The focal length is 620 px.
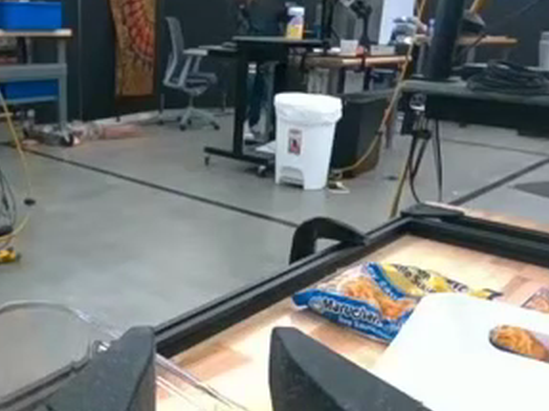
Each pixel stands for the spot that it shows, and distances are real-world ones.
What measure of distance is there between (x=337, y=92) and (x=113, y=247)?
2.767 metres

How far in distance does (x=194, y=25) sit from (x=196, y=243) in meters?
3.621

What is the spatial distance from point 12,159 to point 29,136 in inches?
27.64

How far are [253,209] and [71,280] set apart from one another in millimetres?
1463

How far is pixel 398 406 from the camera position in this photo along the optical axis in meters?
0.077

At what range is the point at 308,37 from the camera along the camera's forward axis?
468.2cm

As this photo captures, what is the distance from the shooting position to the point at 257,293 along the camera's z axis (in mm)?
565

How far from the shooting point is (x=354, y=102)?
4565 millimetres

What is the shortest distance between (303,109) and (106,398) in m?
4.325

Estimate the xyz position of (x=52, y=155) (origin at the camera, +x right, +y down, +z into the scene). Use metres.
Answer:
(-1.827, -0.418, 4.914)

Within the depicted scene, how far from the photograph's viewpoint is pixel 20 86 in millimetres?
4964

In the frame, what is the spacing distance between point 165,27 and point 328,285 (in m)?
5.981

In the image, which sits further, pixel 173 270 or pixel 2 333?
pixel 173 270

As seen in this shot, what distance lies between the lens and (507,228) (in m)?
0.818

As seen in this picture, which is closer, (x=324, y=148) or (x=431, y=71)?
(x=431, y=71)

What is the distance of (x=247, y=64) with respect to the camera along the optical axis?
482.4 cm

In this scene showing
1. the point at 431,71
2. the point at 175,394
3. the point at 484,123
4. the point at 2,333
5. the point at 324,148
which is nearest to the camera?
the point at 175,394

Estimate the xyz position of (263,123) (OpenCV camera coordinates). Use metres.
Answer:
(-0.114, -0.648, 5.038)

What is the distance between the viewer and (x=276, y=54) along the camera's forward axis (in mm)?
4710

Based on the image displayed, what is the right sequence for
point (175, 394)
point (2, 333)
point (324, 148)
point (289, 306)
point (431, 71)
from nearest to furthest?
point (175, 394) → point (289, 306) → point (431, 71) → point (2, 333) → point (324, 148)

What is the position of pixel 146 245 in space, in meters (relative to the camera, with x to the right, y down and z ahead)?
(-0.665, 0.206, 3.139)

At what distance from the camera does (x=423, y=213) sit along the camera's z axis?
0.845 m

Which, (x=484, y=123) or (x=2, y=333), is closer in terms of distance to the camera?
(x=484, y=123)
